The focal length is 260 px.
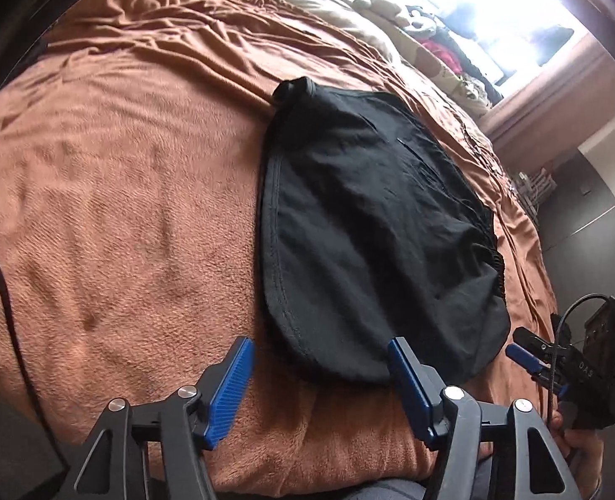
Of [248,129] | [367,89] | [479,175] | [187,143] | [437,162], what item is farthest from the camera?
[479,175]

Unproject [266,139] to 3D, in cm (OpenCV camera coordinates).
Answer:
(-3.5, -9.3, 20.2)

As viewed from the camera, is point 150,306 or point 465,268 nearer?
point 150,306

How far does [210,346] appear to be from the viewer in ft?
0.345

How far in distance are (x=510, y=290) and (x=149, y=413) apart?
1.583 ft

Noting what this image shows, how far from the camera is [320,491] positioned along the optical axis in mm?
94

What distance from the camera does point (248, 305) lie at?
0.125m

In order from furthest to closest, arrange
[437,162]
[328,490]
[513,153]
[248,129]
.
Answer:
[513,153]
[437,162]
[248,129]
[328,490]

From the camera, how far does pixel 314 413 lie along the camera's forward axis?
0.108 meters

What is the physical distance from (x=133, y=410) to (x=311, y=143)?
0.703 ft

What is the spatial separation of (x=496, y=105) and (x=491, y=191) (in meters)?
1.306

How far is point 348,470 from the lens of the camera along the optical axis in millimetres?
99

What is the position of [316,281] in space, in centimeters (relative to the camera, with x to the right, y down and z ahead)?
(0.5, 1.7, 14.2)

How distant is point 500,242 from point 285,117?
18.02 inches

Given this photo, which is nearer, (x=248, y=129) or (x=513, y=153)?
(x=248, y=129)

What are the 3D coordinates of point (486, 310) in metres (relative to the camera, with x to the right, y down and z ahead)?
(0.170, 0.054, 0.198)

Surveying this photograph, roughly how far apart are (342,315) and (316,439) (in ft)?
0.225

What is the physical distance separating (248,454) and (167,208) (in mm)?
133

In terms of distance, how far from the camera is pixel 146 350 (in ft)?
0.294

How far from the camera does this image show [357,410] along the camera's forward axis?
0.389ft

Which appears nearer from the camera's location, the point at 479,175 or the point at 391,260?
the point at 391,260

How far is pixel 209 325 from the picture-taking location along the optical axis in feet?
0.361

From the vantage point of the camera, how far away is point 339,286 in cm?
14.7
